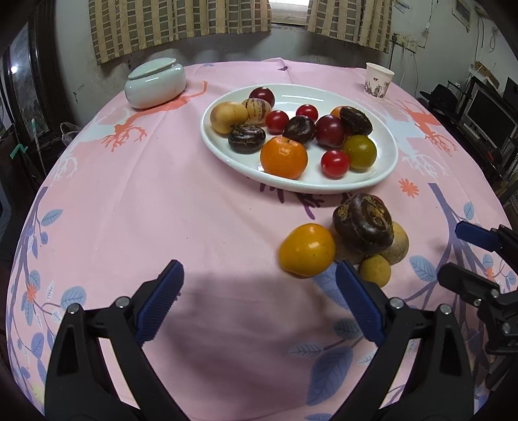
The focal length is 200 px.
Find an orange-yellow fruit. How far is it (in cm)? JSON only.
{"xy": [308, 249], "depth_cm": 12.6}
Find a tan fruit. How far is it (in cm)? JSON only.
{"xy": [400, 249], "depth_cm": 13.3}
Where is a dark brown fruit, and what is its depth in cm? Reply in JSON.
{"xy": [364, 223], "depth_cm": 11.4}
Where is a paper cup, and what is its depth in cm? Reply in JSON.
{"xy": [379, 81], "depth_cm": 32.6}
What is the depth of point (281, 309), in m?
0.131
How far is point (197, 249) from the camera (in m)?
0.158
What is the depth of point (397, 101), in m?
0.375
